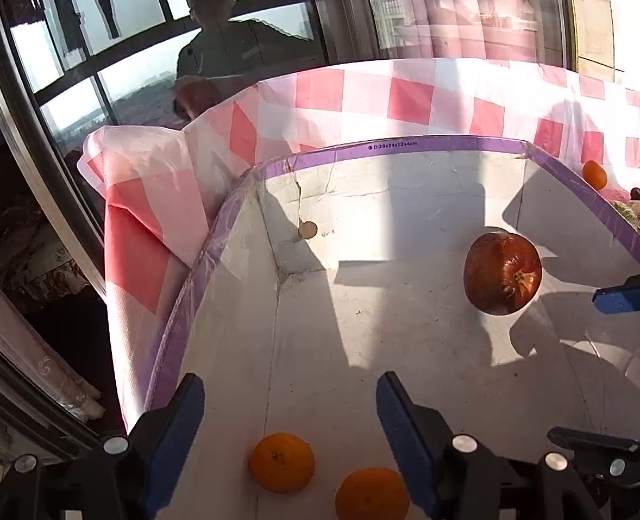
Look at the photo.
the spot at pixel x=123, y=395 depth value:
11.6cm.
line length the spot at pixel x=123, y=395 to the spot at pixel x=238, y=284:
10.8cm.
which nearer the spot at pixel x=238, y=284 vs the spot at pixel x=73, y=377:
The spot at pixel x=238, y=284.
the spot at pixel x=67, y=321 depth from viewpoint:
131.1cm.
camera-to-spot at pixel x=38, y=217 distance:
134.7cm.
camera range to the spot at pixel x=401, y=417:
8.5cm.
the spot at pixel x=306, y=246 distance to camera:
30.6cm.
